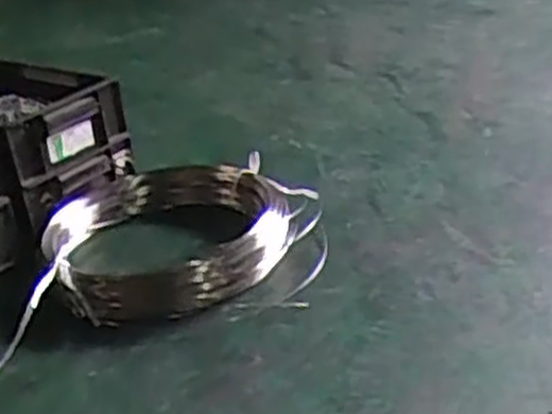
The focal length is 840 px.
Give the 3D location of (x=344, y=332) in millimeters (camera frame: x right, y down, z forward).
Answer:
(91, 166, 1110)

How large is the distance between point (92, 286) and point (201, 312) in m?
0.160

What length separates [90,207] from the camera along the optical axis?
1428 millimetres

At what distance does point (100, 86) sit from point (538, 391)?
877 millimetres

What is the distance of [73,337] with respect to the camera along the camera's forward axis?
1.178 metres

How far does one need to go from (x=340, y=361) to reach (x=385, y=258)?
0.257 meters

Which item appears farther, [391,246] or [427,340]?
[391,246]

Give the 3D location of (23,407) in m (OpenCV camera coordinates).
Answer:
(-0.308, 0.246, 1.076)

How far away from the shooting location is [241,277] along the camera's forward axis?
4.043 feet

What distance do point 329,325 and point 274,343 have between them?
7.8 cm

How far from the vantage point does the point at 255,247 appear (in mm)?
1281

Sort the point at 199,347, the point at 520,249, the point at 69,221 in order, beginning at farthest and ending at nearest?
1. the point at 69,221
2. the point at 520,249
3. the point at 199,347

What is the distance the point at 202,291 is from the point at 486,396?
1.456 ft

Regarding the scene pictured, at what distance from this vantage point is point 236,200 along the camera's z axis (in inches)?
57.05

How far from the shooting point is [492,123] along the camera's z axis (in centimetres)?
170.7

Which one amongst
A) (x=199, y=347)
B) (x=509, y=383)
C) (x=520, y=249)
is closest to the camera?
(x=509, y=383)

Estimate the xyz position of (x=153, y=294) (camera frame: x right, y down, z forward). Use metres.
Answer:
(-0.171, 0.123, 1.209)

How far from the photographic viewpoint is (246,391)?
1028 millimetres

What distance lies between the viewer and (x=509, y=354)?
1027mm

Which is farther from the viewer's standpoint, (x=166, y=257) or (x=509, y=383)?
(x=166, y=257)

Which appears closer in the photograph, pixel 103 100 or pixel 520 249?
pixel 520 249

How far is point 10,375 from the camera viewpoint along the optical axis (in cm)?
112.8

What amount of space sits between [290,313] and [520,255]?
362 millimetres
